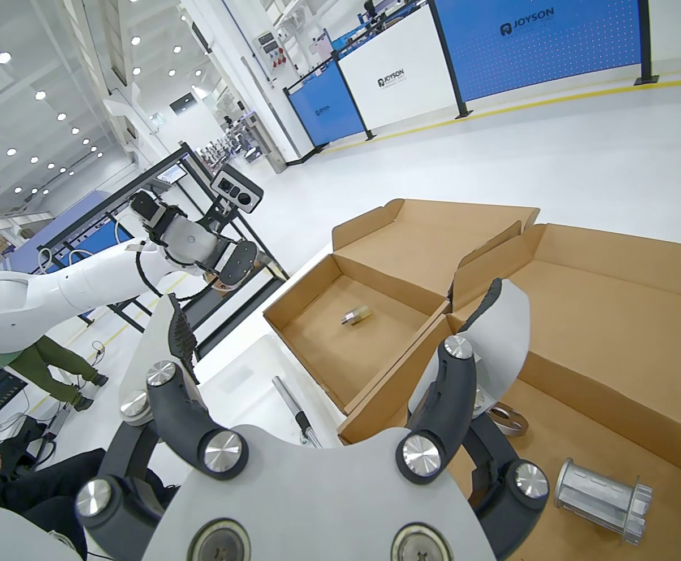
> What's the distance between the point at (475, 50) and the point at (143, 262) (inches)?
Straight line: 127.5 in.
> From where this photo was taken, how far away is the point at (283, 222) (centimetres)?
285.1 cm or so.
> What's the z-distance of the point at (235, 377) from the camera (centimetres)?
Estimated at 55.3 cm.
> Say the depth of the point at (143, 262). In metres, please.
It's roughly 0.401 m from the lens.
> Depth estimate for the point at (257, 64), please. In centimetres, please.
Approximately 304.0 cm.
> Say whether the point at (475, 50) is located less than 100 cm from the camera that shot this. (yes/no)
no
